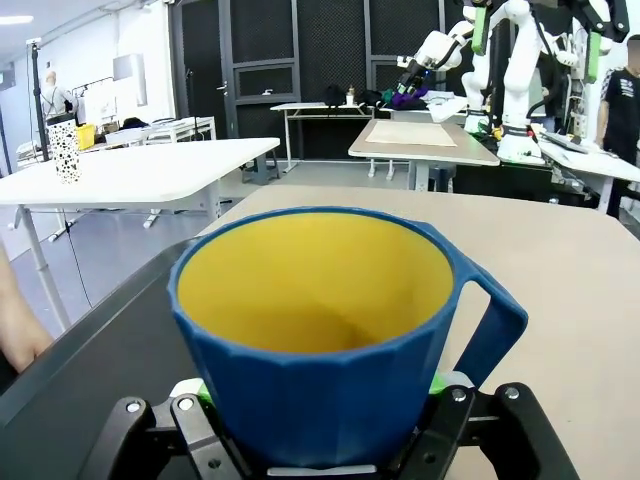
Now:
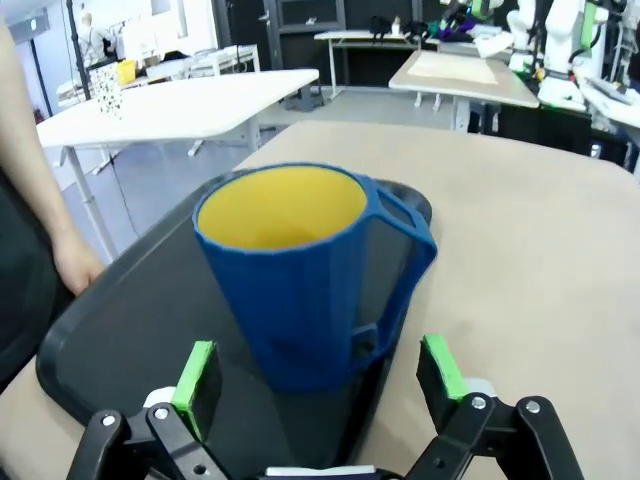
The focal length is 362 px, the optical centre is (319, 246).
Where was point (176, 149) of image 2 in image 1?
[132, 219]
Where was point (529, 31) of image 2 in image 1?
[484, 91]
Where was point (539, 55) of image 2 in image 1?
[493, 115]
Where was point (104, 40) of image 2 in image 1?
[66, 102]
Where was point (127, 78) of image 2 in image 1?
[86, 143]
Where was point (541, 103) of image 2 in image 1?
[501, 161]
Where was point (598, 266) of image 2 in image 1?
[604, 310]
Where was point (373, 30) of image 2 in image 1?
[328, 101]
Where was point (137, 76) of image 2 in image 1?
[96, 142]
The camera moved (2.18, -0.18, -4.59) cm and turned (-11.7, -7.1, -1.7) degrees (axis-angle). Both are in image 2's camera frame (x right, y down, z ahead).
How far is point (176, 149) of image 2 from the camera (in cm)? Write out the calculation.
In image 1: (132, 219)
Lens distortion: too large to triangulate
Depth ≈ 313.5 cm
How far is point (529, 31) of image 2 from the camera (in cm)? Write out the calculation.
In image 1: (484, 91)
Lens distortion: too large to triangulate
Depth ≈ 155.2 cm
